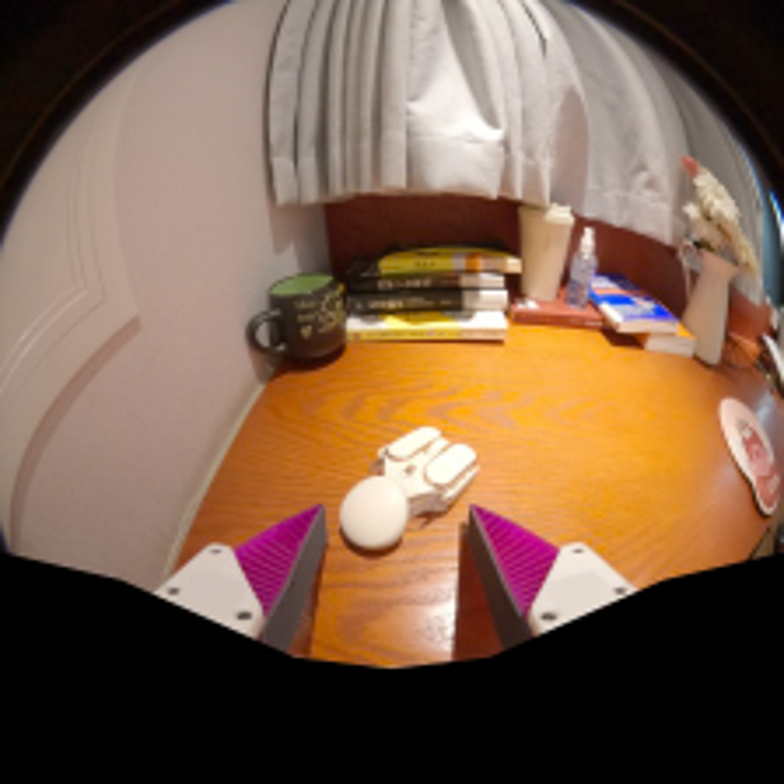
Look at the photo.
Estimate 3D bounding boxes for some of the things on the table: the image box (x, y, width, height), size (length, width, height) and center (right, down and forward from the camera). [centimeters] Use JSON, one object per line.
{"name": "white plastic device", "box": [340, 427, 140, 123], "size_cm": [10.4, 6.4, 3.4], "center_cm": [0.8, 6.6, 20.9]}

